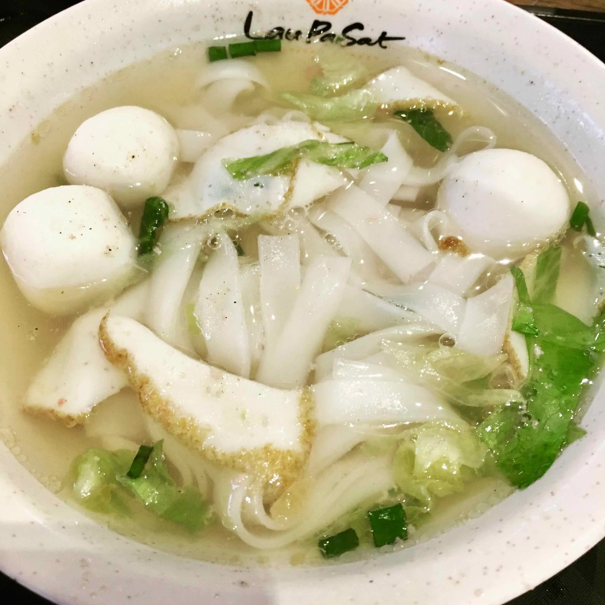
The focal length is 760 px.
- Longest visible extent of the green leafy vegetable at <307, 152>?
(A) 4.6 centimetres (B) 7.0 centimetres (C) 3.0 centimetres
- (A)
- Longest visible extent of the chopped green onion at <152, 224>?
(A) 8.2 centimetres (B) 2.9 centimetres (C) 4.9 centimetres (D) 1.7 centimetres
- (D)
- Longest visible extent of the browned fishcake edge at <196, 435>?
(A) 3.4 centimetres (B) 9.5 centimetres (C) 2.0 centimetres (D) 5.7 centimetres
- (D)
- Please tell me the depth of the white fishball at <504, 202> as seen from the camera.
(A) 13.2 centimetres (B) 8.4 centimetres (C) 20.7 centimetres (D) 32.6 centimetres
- (C)
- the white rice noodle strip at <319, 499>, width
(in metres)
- 0.011 metres
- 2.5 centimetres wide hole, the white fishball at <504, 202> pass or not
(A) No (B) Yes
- (A)
